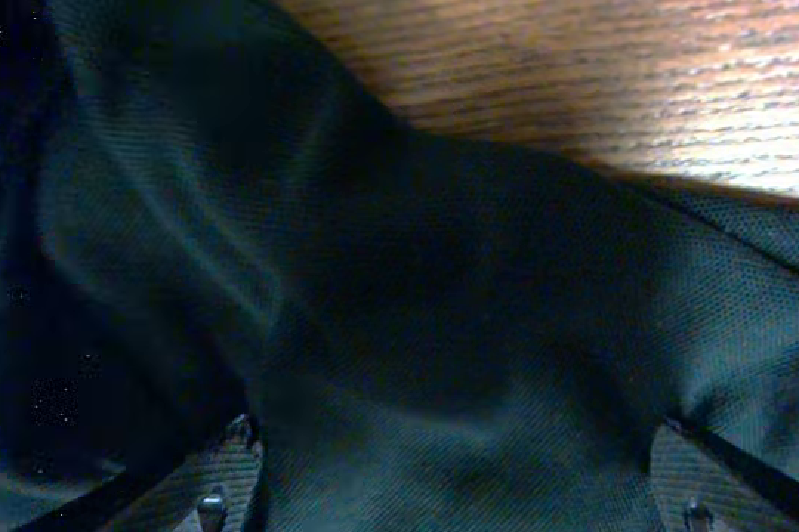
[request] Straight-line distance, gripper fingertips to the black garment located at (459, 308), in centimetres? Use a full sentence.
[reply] The distance separating the black garment from the fingertips is 2.8 cm.
